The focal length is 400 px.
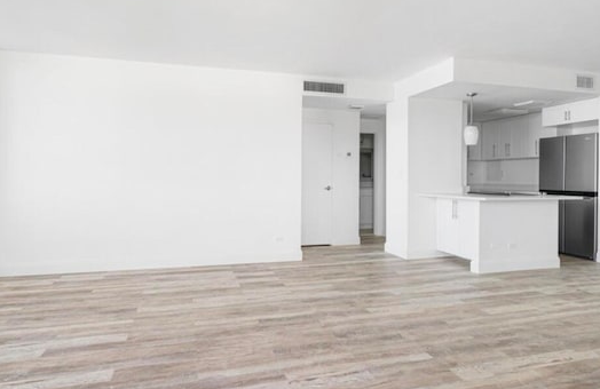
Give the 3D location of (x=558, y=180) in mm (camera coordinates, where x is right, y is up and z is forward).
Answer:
(4336, 241, 6564)

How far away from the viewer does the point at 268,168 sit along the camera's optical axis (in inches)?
225

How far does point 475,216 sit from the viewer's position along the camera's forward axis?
5.11 metres

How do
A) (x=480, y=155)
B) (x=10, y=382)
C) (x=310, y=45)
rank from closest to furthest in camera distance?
(x=10, y=382), (x=310, y=45), (x=480, y=155)

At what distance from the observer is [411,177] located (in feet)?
19.7

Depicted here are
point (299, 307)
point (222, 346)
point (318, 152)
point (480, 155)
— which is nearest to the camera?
point (222, 346)

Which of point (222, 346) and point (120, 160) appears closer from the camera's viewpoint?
point (222, 346)

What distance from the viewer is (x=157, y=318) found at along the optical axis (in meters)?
3.38

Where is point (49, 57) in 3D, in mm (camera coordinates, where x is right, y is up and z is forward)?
(-3078, 1687, 4942)

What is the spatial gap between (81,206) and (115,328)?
98.6 inches

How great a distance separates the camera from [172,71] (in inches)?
209

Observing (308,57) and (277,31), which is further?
(308,57)

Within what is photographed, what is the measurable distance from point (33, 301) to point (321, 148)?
4832 millimetres

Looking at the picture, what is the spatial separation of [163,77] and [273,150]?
69.0 inches

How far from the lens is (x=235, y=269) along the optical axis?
524 centimetres

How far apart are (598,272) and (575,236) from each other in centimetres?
122

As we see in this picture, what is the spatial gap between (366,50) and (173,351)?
3.73 meters

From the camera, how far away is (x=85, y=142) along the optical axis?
509cm

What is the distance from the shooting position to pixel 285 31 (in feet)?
13.3

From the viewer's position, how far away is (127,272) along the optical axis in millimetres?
5037

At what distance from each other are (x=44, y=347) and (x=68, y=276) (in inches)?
89.6

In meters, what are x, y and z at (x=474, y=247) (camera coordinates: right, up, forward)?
(2.27, -0.69, 5.11)

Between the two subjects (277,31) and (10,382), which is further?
(277,31)
